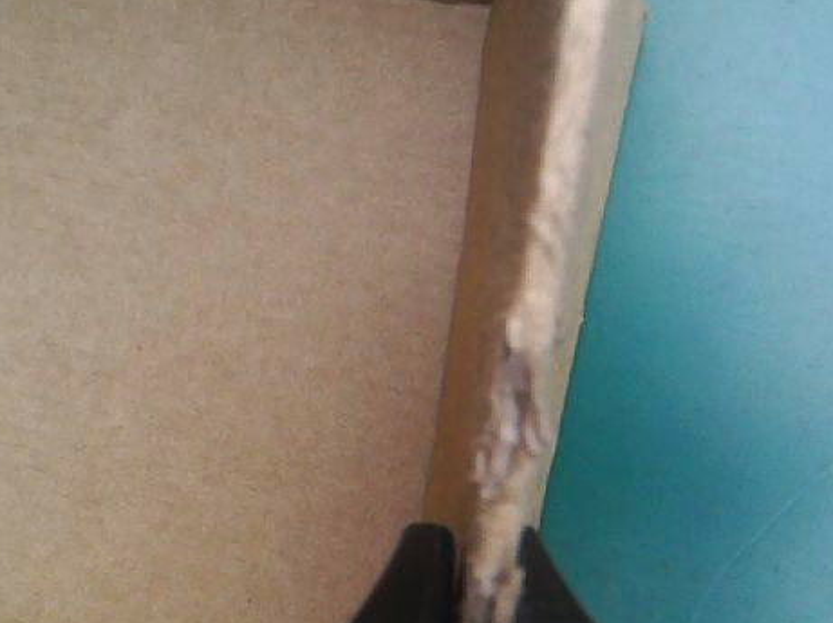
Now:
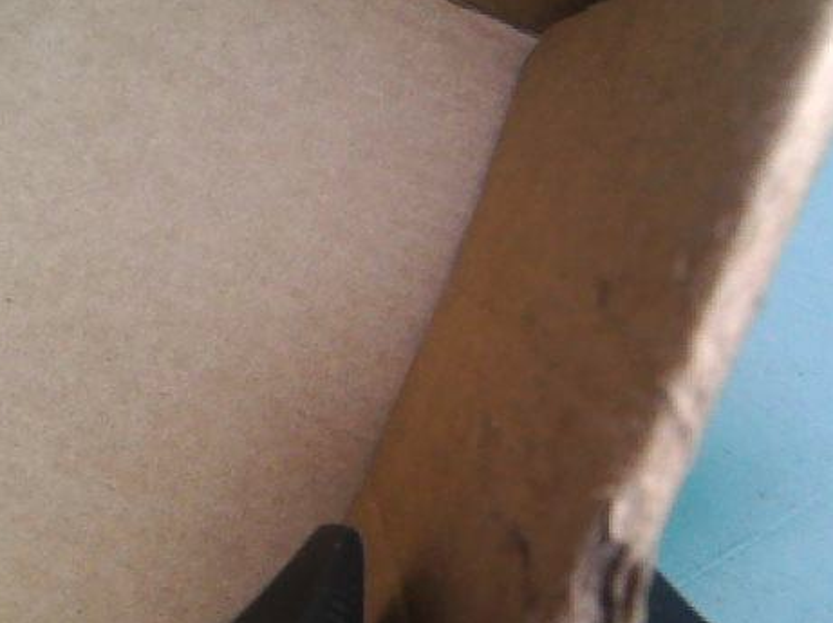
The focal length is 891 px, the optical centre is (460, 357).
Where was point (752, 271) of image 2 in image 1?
moved
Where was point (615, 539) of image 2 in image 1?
moved
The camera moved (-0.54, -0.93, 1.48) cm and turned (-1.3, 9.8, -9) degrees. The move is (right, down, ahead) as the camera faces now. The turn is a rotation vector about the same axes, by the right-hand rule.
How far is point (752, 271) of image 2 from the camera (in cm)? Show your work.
Same point in image 1: it moved, so can't triangulate
Estimated depth ≈ 7.5 cm
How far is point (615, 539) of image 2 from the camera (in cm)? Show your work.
Same point in image 1: it moved, so can't triangulate
Estimated depth ≈ 7.7 cm
